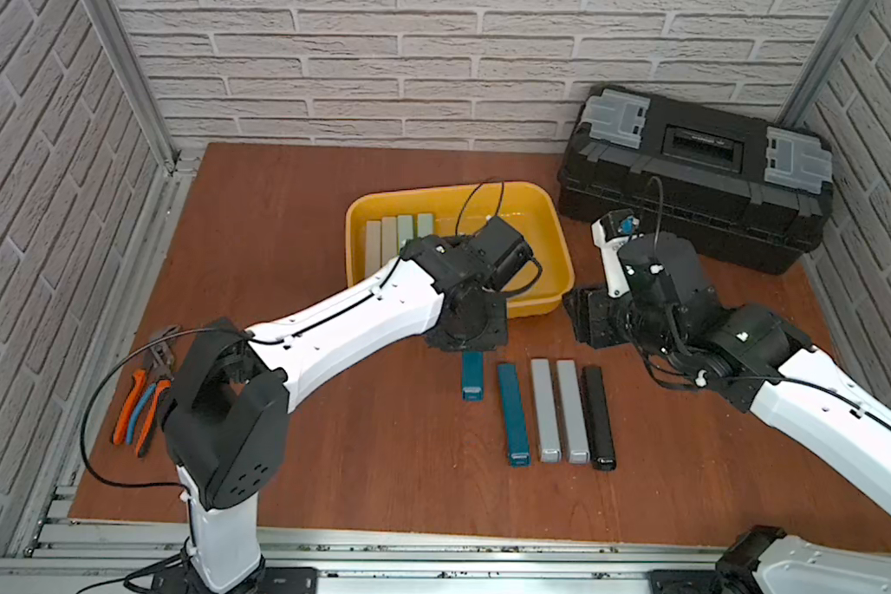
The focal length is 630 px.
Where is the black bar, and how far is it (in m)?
(602, 452), 0.858 m
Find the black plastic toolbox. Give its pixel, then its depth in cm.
(733, 188), 96.4 cm
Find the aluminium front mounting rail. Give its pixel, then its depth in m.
(77, 591), 0.658 m
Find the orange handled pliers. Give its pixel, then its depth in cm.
(139, 378), 91.9 cm
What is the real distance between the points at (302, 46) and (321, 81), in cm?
7.6
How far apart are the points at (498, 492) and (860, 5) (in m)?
0.913
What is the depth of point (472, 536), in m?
0.813
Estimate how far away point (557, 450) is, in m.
0.848
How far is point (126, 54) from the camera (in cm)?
105.9
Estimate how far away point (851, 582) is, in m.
0.548
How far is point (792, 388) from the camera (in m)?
0.493
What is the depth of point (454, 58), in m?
1.108
